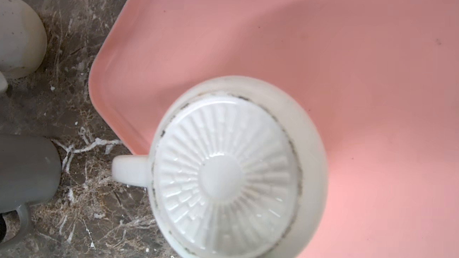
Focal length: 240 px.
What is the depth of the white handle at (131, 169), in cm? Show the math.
Actual size ≈ 1.6 cm
Opposite edges: (131, 155), (131, 184)
Size in the image = 184 - 155 = 29 px
Distance = focal length * actual size / size in the image = 240 * 1.6 / 29 = 13.2 cm
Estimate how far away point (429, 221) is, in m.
0.152
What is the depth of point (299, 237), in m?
0.099
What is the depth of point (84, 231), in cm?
26.2
